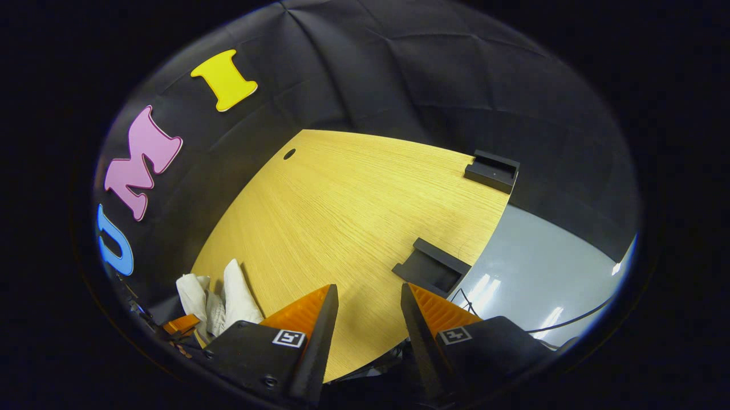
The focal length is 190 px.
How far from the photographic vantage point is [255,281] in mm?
313

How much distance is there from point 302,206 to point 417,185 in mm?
242

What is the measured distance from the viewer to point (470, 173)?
0.231 m

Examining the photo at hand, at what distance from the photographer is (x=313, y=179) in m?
0.419

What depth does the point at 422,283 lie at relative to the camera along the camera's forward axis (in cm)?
17.7

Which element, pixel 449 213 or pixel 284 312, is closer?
pixel 284 312

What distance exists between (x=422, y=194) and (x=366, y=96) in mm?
604

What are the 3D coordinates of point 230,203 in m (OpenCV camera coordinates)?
(-0.552, -0.030, 0.594)

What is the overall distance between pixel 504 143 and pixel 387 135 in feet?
1.637

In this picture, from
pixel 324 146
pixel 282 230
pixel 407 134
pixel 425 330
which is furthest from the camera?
pixel 407 134

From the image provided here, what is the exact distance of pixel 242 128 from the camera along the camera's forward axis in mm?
488

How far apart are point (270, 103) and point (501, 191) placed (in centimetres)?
76.9

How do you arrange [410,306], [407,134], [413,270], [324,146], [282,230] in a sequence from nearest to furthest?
[410,306] → [413,270] → [282,230] → [324,146] → [407,134]

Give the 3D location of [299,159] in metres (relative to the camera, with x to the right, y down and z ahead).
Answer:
(-0.211, -0.179, 0.525)

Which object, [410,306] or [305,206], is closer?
[410,306]

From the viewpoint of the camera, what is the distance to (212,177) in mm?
478

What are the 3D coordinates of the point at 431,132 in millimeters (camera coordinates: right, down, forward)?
(270, -363, 661)

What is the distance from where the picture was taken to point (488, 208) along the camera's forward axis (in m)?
0.205

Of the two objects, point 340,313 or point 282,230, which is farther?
point 282,230

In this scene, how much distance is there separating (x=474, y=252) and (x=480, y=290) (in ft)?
2.385

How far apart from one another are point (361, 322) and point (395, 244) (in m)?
0.129

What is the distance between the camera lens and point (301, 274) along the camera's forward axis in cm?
27.5

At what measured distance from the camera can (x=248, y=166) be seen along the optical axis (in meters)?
0.593
